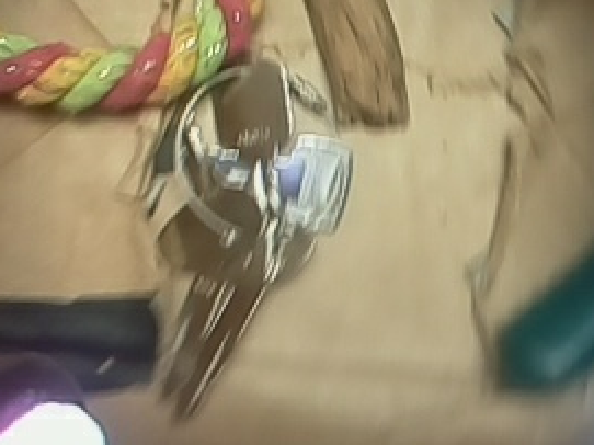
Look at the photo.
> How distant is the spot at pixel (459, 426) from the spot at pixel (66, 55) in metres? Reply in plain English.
Around 0.156 metres, point to point.
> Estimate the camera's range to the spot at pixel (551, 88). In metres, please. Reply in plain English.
It's about 0.220 metres away.
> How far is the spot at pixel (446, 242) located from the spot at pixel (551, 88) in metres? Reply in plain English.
Looks like 0.059 metres.
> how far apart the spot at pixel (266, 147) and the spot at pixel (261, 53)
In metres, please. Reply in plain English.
Roughly 0.028 metres in a straight line.
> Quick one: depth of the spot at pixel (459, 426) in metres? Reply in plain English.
It's roughly 0.218 metres from the lens.
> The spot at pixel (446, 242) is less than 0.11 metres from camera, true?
No
